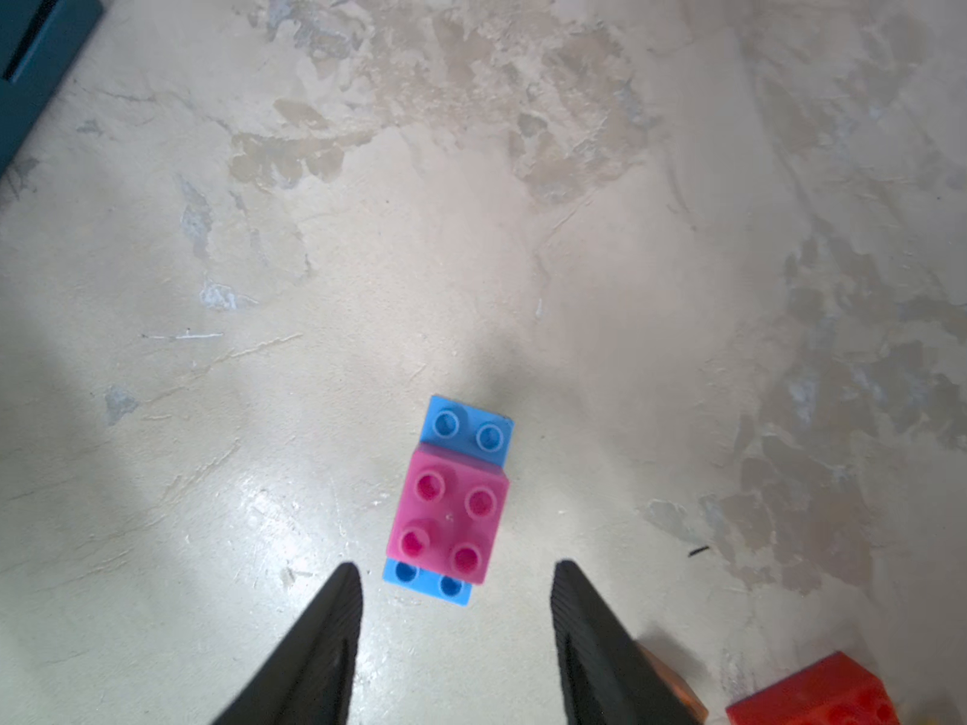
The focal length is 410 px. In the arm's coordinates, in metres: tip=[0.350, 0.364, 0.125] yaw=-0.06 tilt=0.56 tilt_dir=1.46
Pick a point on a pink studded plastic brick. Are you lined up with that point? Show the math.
Pink studded plastic brick: pixel (445, 530)
Spot straight below the gripper: (455, 544)
Gap right in the image ~ -0.003 m
Gap up in the image ~ 0.004 m
Image right, in the arm's axes = (cos(yaw), sin(yaw)) = (cos(-0.06), sin(-0.06)) = (0.998, -0.060)
Image up, in the arm's axes = (-sin(yaw), cos(yaw)) = (0.060, 0.998)
Move = gap right * image right + gap up * image up = -0.003 * (0.998, -0.060) + 0.004 * (0.060, 0.998) = (-0.003, 0.004) m
Goal = tip + move = (0.350, 0.364) + (-0.003, 0.004) = (0.347, 0.368) m
Length of the move = sqrt((-0.003)**2 + 0.004**2) = 0.005 m
Lined up (within 0.02 m)? 0.005 < 0.02, so yes
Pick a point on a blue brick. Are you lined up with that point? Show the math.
Blue brick: pixel (465, 429)
Spot straight below the gripper: (455, 544)
Gap right in the image ~ 0.004 m
Gap up in the image ~ 0.032 m
Image right, in the arm's axes = (cos(yaw), sin(yaw)) = (cos(-0.06), sin(-0.06)) = (0.998, -0.060)
Image up, in the arm's axes = (-sin(yaw), cos(yaw)) = (0.060, 0.998)
Move = gap right * image right + gap up * image up = 0.004 * (0.998, -0.060) + 0.032 * (0.060, 0.998) = (0.006, 0.032) m
Goal = tip + move = (0.350, 0.364) + (0.006, 0.032) = (0.356, 0.396) m
Length of the move = sqrt(0.006**2 + 0.032**2) = 0.033 m
Lined up (within 0.02 m)? 0.033 >= 0.02, so no
